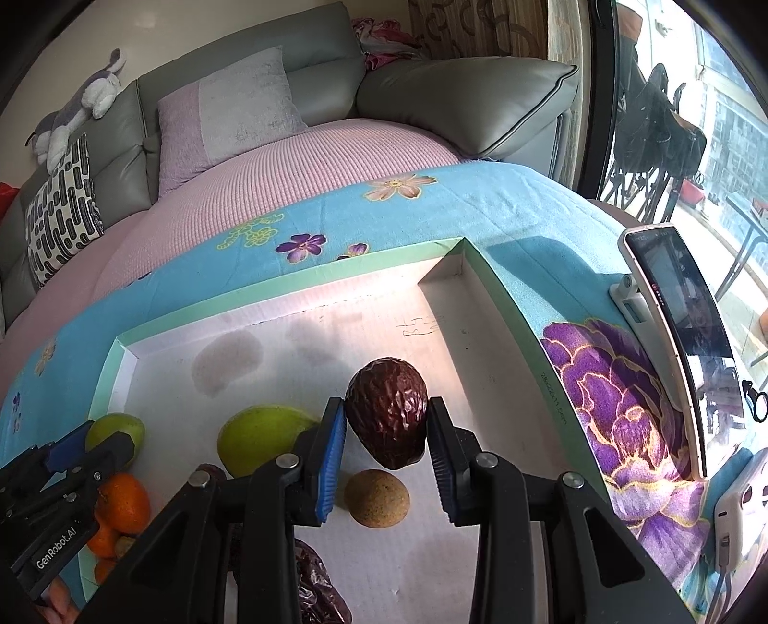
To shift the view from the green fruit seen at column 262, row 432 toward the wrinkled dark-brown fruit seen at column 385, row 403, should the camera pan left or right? Right
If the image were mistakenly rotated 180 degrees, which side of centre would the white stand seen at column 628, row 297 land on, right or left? Left
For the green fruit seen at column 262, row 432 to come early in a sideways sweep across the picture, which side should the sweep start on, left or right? Left
